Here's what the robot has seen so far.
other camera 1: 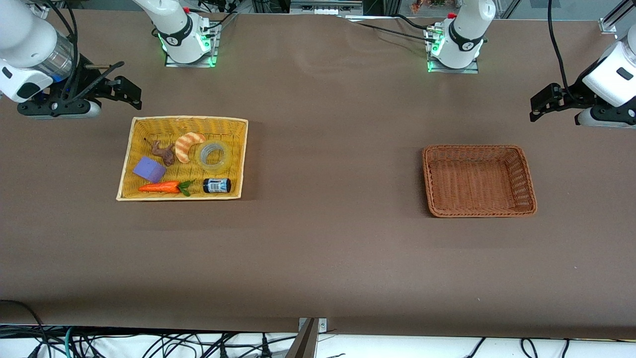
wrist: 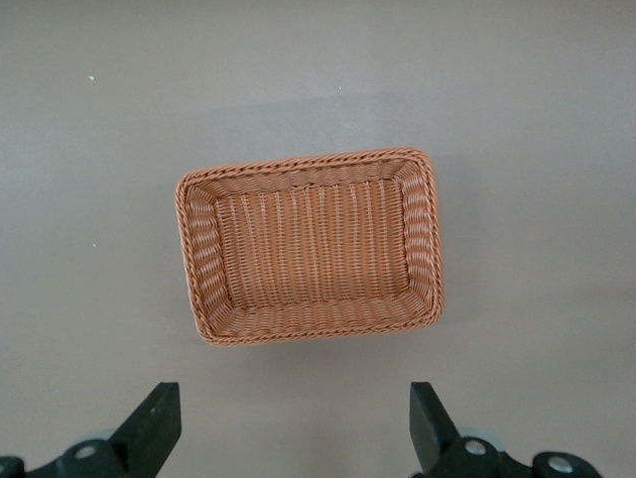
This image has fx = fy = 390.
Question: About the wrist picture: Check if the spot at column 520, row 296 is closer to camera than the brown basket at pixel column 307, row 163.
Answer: Nope.

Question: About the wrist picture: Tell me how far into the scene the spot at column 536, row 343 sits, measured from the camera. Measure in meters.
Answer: 0.595 m.

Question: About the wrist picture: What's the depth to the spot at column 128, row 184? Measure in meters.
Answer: 0.579 m.

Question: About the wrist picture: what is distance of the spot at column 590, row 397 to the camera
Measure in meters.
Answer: 0.604 m.

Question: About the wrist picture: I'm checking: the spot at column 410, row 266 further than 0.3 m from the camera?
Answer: Yep.

